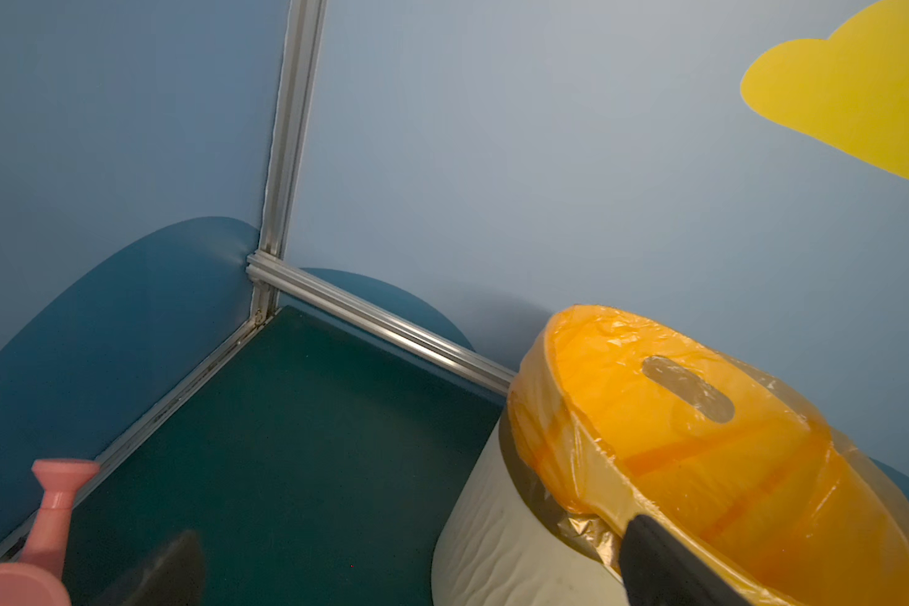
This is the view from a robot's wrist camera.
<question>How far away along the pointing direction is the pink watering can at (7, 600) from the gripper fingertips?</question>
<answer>8.8 centimetres</answer>
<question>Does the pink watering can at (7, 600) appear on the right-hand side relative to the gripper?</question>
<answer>no</answer>
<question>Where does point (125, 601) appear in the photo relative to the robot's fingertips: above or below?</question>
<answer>below</answer>
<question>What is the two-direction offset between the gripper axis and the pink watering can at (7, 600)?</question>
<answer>left: 23.5 centimetres, down: 17.0 centimetres</answer>
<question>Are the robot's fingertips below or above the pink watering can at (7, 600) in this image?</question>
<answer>above</answer>
